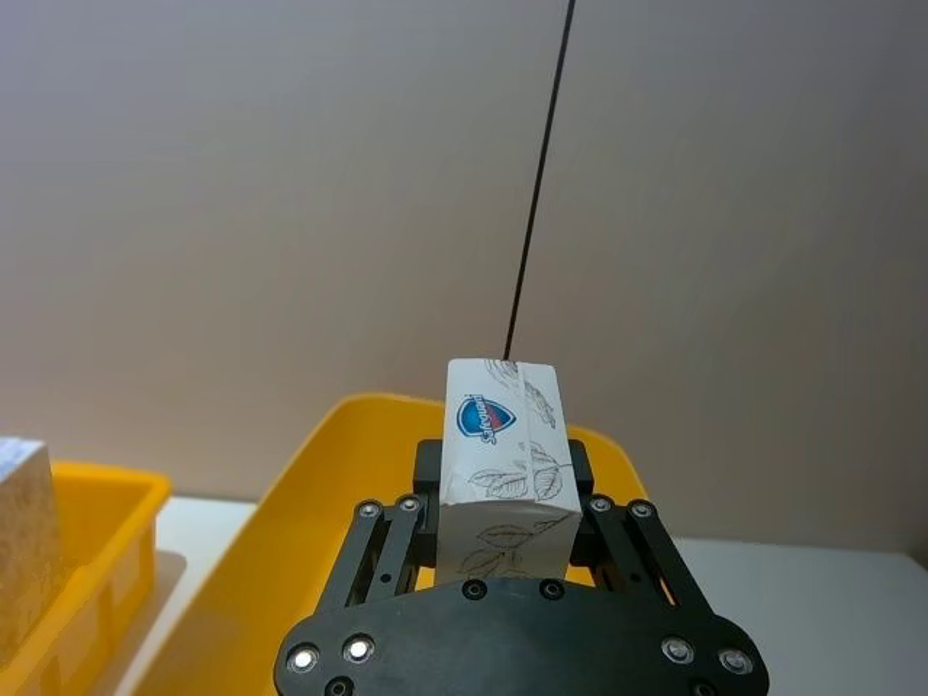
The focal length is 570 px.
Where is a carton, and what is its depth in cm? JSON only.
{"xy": [503, 451], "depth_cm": 14.9}
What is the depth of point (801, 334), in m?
0.455
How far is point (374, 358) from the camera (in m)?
0.435
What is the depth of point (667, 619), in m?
0.113
